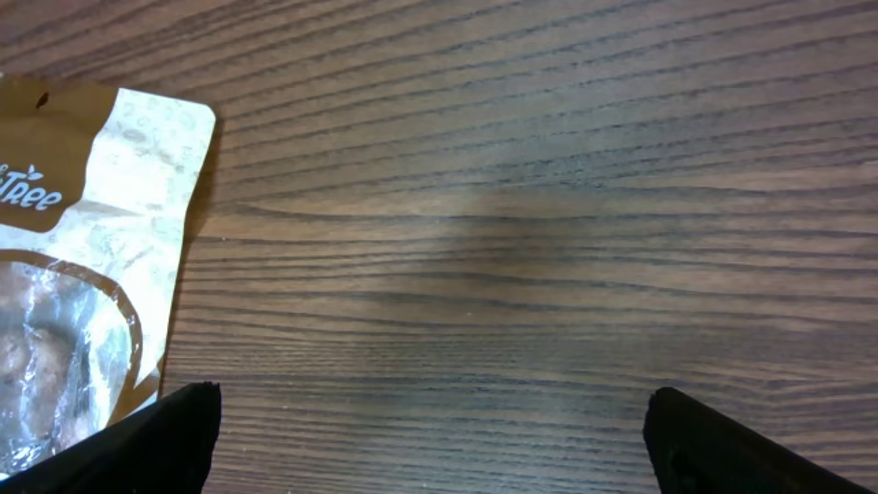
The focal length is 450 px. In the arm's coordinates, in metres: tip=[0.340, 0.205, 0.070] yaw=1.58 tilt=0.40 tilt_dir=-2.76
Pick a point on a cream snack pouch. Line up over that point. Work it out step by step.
Cream snack pouch: at (102, 144)
Spot straight below the gripper: (466, 324)
Gap right in the image ≈ -0.143 m
Gap up in the image ≈ 0.068 m
Image right, in the arm's axes = (cos(yaw), sin(yaw)) = (cos(1.58), sin(1.58)) = (-0.009, 1.000)
Image up, in the arm's axes = (-sin(yaw), cos(yaw)) = (-1.000, -0.009)
Move = gap right × image right + gap up × image up = -0.143 × (-0.009, 1.000) + 0.068 × (-1.000, -0.009) = (-0.067, -0.144) m
Goal = tip + move = (0.340, 0.205) + (-0.067, -0.144) = (0.273, 0.061) m
Distance to move = √((-0.067)² + (-0.144)²) = 0.159 m
Lined up to begin with (within 0.02 m)? 0.159 ≥ 0.02, so no
